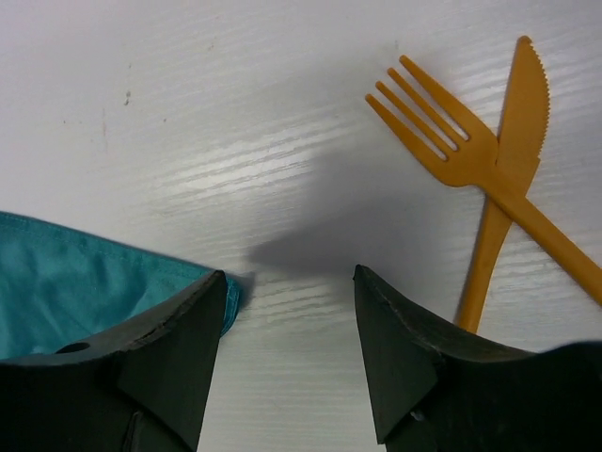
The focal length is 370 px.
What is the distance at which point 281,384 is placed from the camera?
6.93 inches

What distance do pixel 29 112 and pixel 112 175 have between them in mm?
49

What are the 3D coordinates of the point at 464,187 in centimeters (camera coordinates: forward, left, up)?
(13.2, -5.8, 1.5)

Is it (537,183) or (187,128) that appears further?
(187,128)

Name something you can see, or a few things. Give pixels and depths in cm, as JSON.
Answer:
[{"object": "knife", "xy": [522, 104], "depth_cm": 12.1}, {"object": "fork", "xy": [442, 151], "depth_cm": 13.1}]

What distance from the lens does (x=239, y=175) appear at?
5.98 inches

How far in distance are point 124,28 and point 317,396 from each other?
7.02 inches

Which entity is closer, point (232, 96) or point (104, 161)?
point (232, 96)

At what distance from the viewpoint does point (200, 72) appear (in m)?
0.144

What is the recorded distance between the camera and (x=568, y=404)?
0.035 metres

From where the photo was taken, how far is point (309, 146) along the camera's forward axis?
5.58 inches

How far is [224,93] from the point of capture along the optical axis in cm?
14.4

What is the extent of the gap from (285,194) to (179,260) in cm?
6.1

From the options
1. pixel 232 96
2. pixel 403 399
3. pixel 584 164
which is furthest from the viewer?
pixel 232 96

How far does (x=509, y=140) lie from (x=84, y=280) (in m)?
0.199

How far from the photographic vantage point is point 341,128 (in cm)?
13.7

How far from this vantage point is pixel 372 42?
12.7 centimetres

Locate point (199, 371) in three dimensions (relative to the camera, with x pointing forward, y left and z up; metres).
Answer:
(0.111, 0.031, -0.043)
